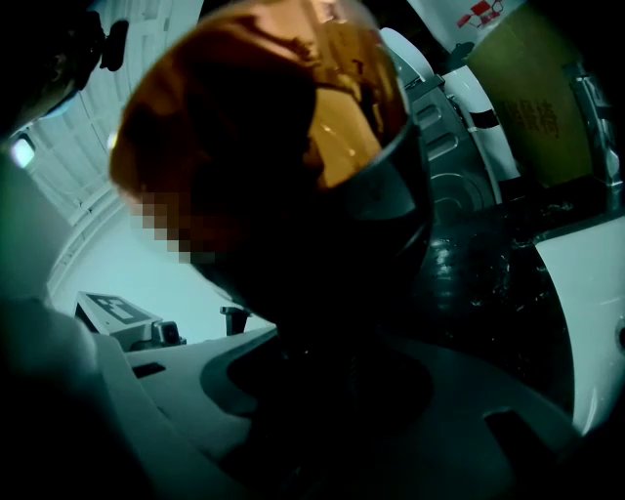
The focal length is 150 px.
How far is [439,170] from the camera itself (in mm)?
332
